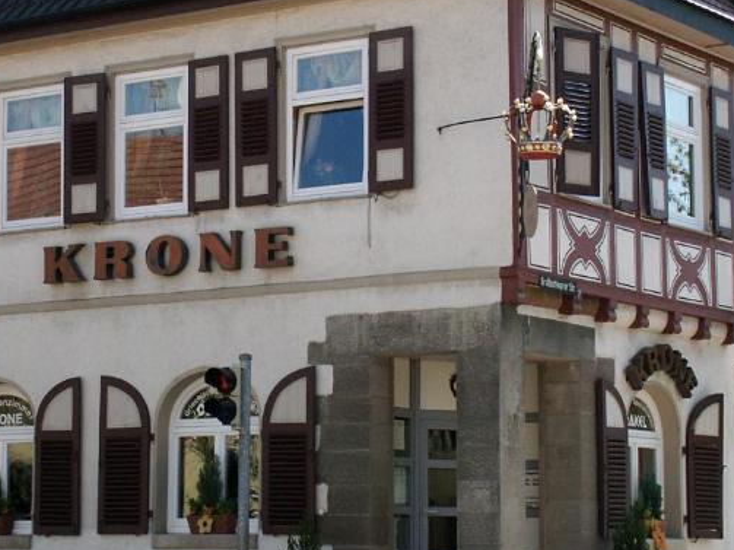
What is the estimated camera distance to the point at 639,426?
2521 centimetres

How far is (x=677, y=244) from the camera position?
25135 mm

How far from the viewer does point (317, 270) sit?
23.2 meters

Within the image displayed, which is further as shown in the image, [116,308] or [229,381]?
[116,308]

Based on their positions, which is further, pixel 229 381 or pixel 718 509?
pixel 718 509

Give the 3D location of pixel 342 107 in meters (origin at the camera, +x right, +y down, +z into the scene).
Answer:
(-0.26, -1.72, 23.38)

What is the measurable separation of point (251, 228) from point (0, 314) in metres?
3.62

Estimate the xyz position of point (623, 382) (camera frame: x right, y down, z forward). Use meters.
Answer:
(2.71, 1.14, 24.23)

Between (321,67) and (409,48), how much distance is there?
1.14 metres

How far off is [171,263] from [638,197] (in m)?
5.01

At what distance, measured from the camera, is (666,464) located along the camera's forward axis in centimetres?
2556

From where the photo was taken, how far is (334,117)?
23402 millimetres

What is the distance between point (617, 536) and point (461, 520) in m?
2.13

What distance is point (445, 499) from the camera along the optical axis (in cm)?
2415

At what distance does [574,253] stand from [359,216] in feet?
7.20

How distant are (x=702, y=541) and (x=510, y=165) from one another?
5719mm

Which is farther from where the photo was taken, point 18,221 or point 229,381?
point 18,221

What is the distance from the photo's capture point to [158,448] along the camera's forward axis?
24403mm

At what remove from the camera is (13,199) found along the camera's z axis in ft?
84.4

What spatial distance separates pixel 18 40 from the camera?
2540 cm

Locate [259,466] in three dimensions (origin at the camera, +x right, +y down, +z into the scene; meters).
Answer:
(-1.12, 1.98, 23.54)
